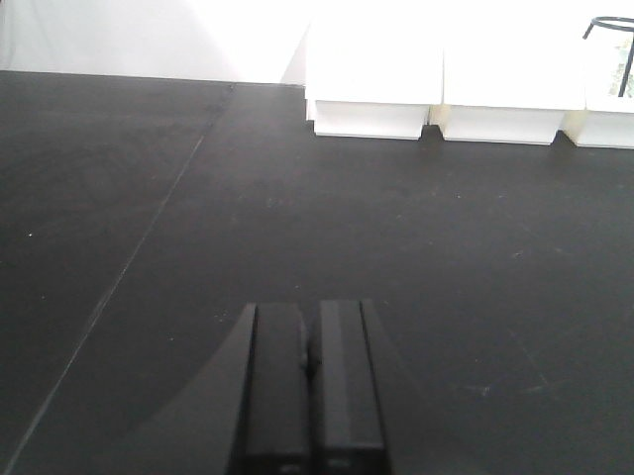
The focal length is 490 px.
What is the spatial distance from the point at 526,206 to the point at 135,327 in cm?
36.4

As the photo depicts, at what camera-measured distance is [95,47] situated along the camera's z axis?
77.3 centimetres

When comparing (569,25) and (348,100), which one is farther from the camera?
(569,25)

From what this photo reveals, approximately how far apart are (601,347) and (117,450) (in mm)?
340

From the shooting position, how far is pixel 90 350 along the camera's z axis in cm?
30.2

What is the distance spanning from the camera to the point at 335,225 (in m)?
0.43

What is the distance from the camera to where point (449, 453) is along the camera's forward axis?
0.225 ft

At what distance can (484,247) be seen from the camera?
0.41 meters

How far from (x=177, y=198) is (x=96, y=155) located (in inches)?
5.45

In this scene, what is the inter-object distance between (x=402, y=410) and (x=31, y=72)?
885mm

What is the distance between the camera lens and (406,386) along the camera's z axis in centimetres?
8.4

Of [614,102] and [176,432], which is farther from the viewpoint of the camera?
[614,102]

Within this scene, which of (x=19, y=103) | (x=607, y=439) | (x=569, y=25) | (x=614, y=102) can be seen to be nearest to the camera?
(x=607, y=439)

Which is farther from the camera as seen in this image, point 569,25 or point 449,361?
point 569,25

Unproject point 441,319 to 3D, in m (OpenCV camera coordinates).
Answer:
(0.091, 0.071, 0.337)

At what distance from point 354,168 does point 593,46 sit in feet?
1.20

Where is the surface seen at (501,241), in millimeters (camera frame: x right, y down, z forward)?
(164, 23, 419)

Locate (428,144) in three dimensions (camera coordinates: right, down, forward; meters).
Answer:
(0.143, -0.084, 0.587)

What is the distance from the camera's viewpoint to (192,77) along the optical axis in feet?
2.59

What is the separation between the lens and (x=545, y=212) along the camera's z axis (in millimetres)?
463

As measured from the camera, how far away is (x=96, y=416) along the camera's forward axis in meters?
0.26

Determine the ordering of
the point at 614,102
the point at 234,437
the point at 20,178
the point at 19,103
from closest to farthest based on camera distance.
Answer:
the point at 234,437, the point at 20,178, the point at 614,102, the point at 19,103

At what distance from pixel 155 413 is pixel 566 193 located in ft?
1.42
